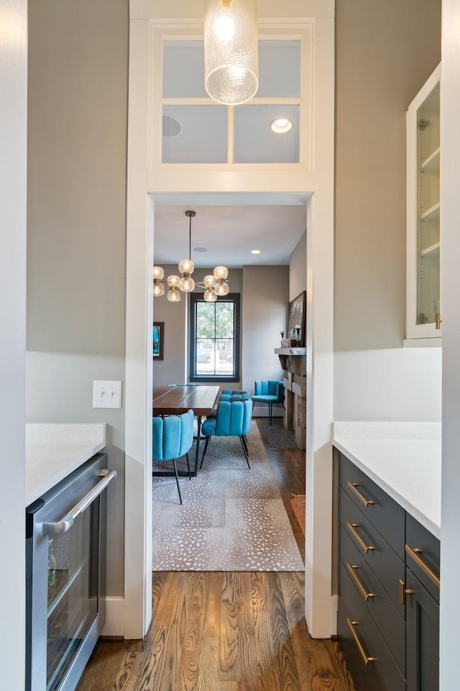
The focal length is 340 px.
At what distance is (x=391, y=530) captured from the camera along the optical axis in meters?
1.03

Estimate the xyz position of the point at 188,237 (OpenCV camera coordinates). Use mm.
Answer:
(-631, -1639, 5195)

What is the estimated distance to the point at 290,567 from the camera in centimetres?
206

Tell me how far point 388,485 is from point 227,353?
20.2 ft

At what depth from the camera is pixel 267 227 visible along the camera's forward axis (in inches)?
183

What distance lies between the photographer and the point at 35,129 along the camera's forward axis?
60.8 inches

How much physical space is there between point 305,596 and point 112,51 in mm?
2692

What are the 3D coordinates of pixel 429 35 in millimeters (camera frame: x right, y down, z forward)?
(907, -1406, 1548)

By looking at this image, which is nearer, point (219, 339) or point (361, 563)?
point (361, 563)

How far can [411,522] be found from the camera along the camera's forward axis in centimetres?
92

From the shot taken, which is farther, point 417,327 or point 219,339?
point 219,339

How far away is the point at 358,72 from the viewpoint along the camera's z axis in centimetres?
156

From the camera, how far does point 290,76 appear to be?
1581 millimetres

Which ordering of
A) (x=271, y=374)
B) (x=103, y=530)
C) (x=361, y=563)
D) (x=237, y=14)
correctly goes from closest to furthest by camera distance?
(x=237, y=14) → (x=361, y=563) → (x=103, y=530) → (x=271, y=374)

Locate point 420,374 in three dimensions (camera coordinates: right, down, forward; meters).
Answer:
(0.88, 0.14, 1.58)

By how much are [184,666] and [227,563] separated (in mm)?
709

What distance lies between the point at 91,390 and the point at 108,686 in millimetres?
1145

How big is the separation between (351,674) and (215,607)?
0.68 meters

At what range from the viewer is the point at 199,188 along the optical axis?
1.55 metres

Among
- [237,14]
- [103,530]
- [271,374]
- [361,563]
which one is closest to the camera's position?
[237,14]

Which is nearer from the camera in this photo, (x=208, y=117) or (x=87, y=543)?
(x=87, y=543)

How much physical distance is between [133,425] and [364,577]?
1087mm

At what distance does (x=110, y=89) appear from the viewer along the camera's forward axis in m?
1.55
